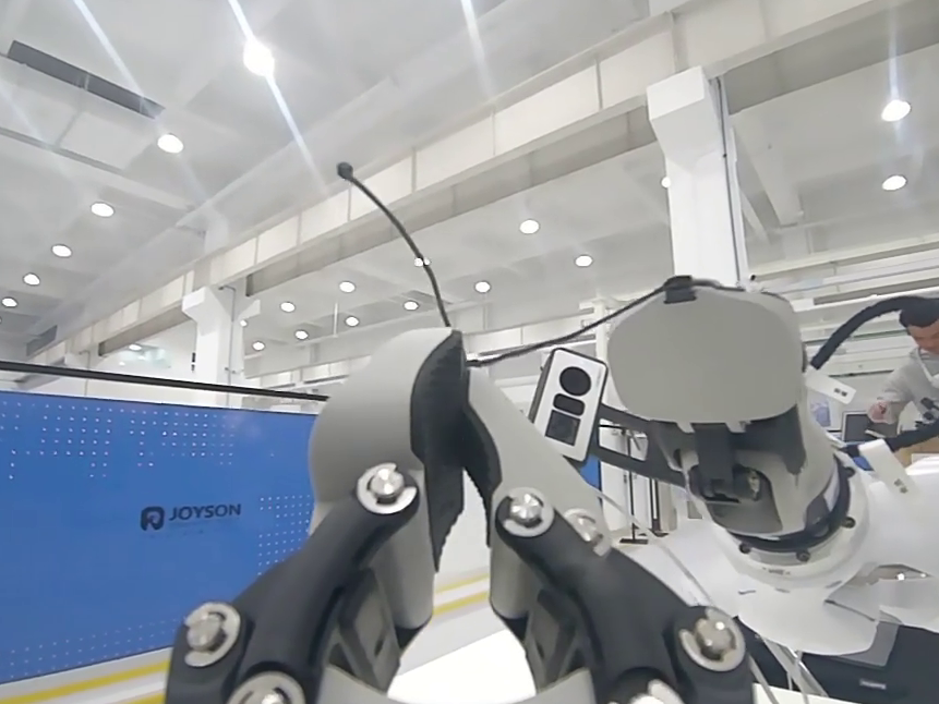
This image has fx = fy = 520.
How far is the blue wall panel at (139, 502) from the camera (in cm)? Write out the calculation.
Actual size ≈ 90.8 cm
Endpoints: (128, 656), (147, 404)
Apparent size = √((147 - 128)² + (656 - 404)²) = 253 px
Depth = focal length · actual size / apparent size = 520 · 90.8 / 253 = 186.6 cm
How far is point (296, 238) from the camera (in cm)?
567.9
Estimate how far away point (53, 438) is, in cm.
167.4
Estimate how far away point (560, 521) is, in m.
0.086
